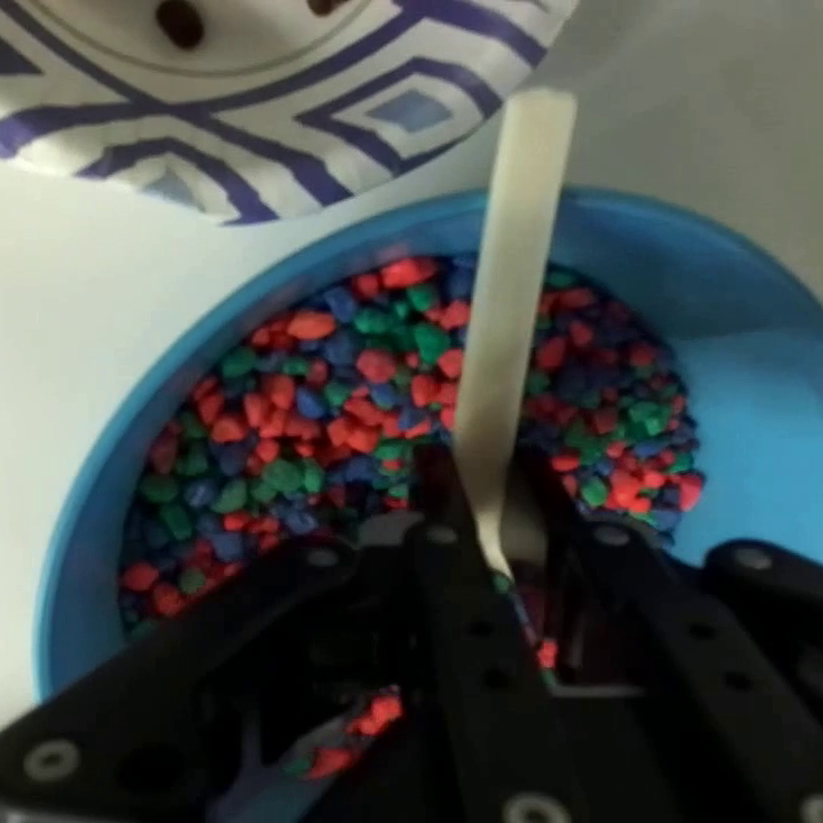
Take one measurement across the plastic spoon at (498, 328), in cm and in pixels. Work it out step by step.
Actual size ≈ 1.2 cm
Endpoints: (469, 324), (534, 333)
Size in pixels = √((534 - 469)² + (333 - 324)²) = 66 px
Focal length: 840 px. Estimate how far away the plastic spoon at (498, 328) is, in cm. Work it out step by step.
Depth = focal length × actual size / size in pixels = 840 × 1.2 / 66 = 15.3 cm
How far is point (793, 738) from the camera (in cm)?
7.8
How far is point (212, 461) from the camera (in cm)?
16.9
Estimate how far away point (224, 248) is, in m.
0.194
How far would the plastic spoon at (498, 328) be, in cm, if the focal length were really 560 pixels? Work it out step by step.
Depth = focal length × actual size / size in pixels = 560 × 1.2 / 66 = 10.2 cm
